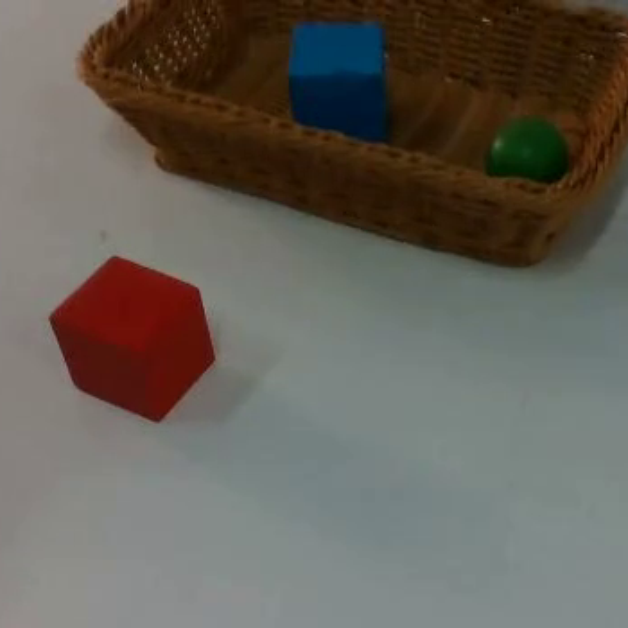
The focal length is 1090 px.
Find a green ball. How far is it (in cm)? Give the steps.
Position in the image: (530, 149)
Edges: (491, 143), (568, 153)
Size in the image = √((568 − 491)² + (153 − 143)²) = 78 px
Real size ≈ 4.1 cm
Depth = focal length × real size ÷ size in the image = 1090 × 4.1 ÷ 78 = 57.3 cm
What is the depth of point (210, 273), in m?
0.585
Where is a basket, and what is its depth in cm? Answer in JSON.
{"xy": [395, 200], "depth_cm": 57.2}
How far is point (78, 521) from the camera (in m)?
0.482
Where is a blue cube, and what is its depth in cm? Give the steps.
Position in the image: (338, 78)
Edges: (289, 82), (384, 82)
Size in the image = 384 − 289 = 95 px
Real size ≈ 5.1 cm
Depth = focal length × real size ÷ size in the image = 1090 × 5.1 ÷ 95 = 58.5 cm
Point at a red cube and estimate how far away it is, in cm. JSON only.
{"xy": [133, 336], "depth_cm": 48.3}
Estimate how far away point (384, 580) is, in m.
0.465
